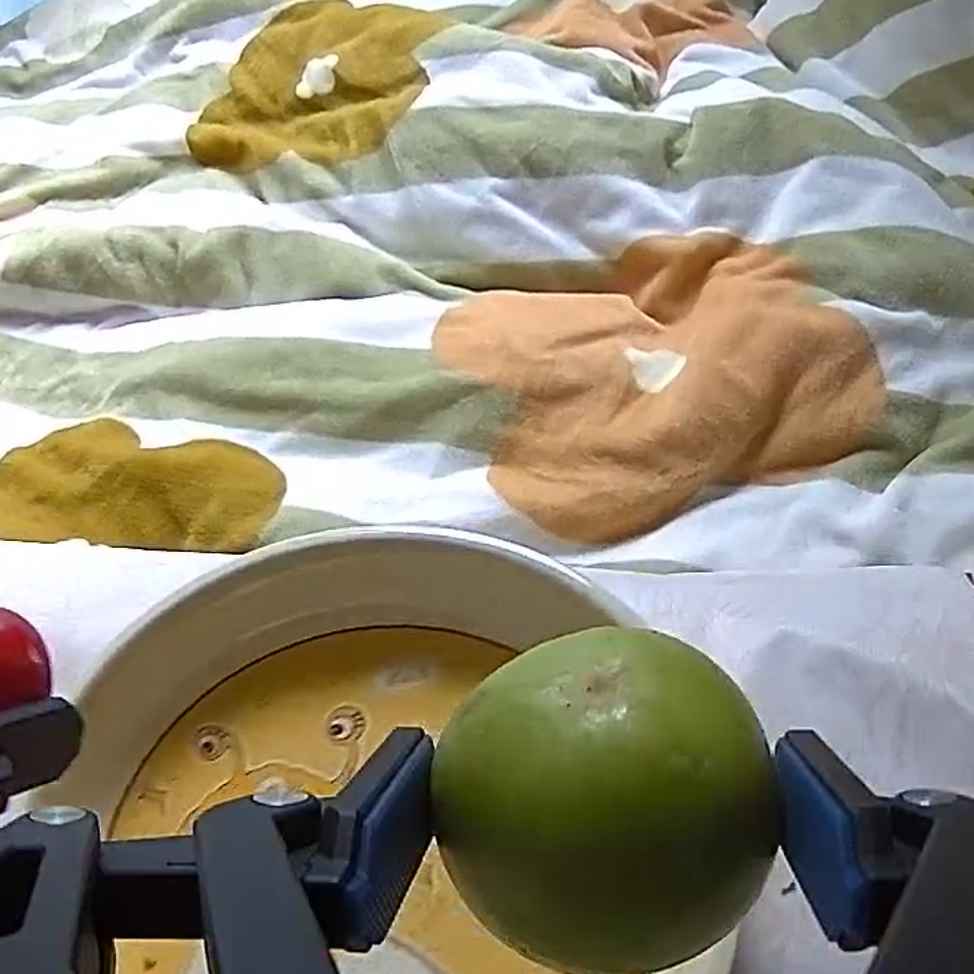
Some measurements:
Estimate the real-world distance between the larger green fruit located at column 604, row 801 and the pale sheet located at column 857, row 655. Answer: ~0.195 metres
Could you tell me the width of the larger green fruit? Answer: ~0.043 metres
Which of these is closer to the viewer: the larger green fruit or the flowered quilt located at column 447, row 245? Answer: the larger green fruit
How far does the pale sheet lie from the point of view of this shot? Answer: ~0.294 metres
